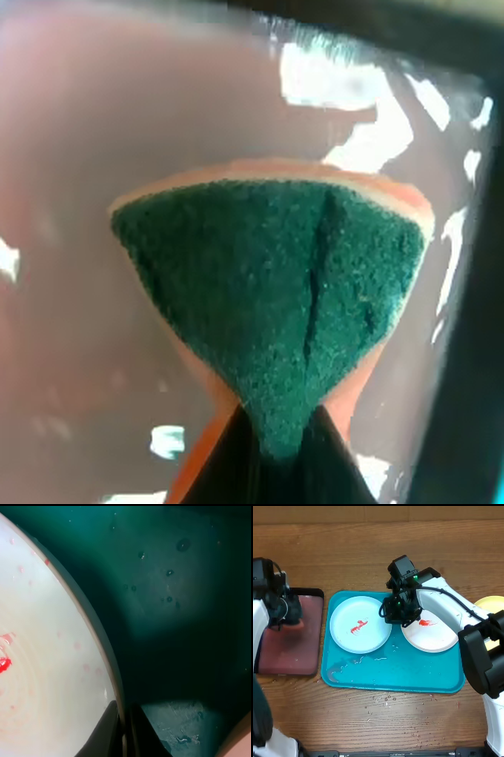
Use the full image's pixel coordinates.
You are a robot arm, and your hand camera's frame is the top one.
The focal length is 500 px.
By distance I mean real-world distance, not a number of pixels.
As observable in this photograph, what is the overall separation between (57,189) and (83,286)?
3.3 cm

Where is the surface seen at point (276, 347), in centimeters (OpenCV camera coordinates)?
(0.4, 1.6, 8.3)

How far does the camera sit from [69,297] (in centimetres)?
16.9

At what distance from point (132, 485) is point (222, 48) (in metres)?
0.152

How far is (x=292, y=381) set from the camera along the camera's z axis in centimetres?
8.2

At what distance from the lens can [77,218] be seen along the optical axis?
16.7 centimetres

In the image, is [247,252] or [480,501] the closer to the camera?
[247,252]

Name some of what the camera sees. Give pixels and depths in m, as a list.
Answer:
- green-faced sponge [277, 296]: 0.085 m

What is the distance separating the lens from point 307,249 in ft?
0.283

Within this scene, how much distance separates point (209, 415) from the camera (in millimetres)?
176

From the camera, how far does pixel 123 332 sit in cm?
17.1

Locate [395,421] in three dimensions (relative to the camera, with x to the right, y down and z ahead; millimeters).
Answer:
(53, 62, 179)

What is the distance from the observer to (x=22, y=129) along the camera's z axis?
0.163m

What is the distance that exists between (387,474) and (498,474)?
0.158 ft

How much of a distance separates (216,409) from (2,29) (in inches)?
5.60

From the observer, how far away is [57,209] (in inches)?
6.54
